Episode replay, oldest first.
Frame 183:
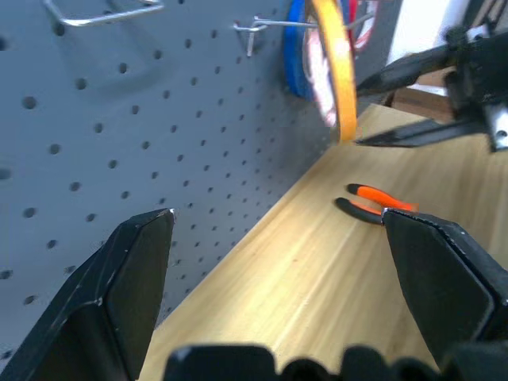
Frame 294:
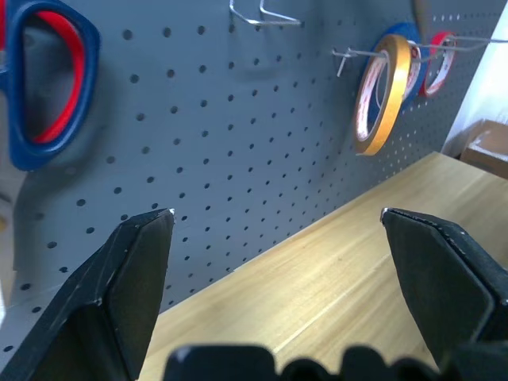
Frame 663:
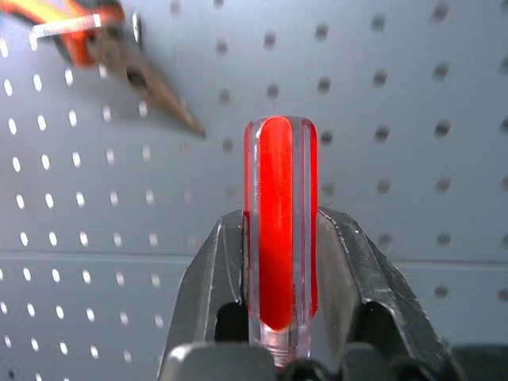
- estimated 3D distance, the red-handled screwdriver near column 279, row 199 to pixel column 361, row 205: 74 mm
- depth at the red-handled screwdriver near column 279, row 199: 91 mm
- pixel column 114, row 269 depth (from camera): 174 mm
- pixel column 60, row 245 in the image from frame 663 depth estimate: 178 mm
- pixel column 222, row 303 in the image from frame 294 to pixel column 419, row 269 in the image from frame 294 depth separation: 230 mm
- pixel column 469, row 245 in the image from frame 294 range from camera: 73 mm
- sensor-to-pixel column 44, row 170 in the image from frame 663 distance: 172 mm
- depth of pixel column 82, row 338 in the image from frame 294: 60 mm
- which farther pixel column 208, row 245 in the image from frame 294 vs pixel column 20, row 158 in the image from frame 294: pixel column 208, row 245 in the image from frame 294
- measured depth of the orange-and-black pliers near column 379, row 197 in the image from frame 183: 400 mm
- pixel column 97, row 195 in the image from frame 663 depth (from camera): 169 mm
